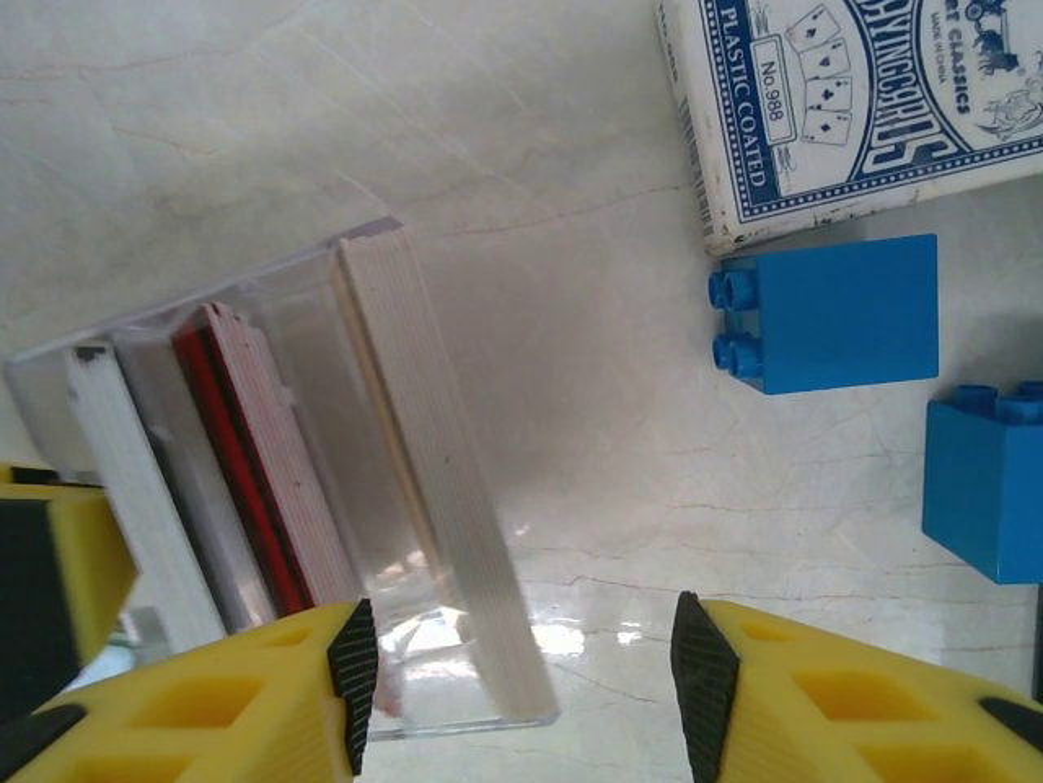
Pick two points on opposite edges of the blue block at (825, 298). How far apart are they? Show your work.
True size ≈ 3.1 cm
Opposite edges: (820, 248), (834, 387)
Size in the image = √((834 - 820)² + (387 - 248)²) = 140 px
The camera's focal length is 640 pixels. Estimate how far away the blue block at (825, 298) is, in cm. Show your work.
Depth = focal length × true size / size in the image = 640 × 3.1 / 140 = 14.2 cm
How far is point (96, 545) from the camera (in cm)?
13.2
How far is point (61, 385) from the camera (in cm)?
18.8
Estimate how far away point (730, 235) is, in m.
0.151
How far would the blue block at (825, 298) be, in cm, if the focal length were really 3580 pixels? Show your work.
Depth = focal length × true size / size in the image = 3580 × 3.1 / 140 = 79.3 cm
